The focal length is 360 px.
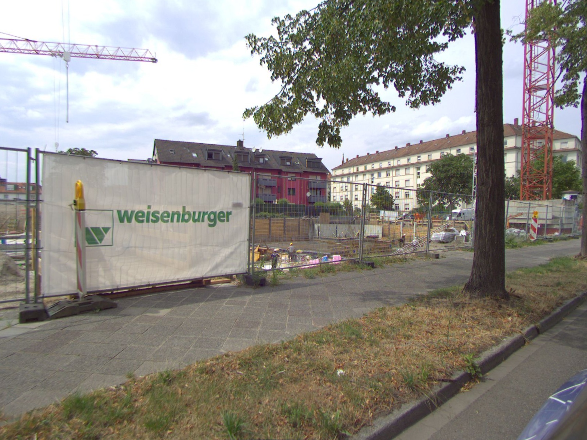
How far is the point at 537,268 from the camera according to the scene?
30.6ft

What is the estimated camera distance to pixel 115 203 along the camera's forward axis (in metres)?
4.98

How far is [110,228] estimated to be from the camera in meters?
4.94

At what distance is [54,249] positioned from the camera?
448cm

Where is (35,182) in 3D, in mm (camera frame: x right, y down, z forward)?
(-3184, -445, 4269)

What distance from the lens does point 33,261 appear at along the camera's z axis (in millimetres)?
4304

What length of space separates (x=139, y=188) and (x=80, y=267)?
131 cm

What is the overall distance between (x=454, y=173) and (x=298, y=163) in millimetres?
29373

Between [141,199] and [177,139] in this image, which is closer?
[141,199]

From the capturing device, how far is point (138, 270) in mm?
5237

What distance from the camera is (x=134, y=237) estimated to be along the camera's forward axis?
519 cm

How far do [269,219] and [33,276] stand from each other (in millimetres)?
47701

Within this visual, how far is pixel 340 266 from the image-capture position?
8.47 metres

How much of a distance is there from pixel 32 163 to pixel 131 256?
5.60 ft

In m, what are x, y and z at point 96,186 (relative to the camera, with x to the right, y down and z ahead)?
(-2.69, -0.44, 4.78)

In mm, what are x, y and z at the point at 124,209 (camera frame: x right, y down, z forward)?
(-2418, -141, 5066)

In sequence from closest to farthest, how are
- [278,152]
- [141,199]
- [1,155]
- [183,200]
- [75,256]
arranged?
[1,155]
[75,256]
[141,199]
[183,200]
[278,152]

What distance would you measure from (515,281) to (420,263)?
2484 mm

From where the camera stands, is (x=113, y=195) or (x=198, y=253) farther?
(x=198, y=253)

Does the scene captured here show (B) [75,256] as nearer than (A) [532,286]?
Yes

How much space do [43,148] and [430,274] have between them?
734cm

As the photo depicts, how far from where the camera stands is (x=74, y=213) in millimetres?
4626

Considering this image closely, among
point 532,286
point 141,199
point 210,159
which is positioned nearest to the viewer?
point 141,199
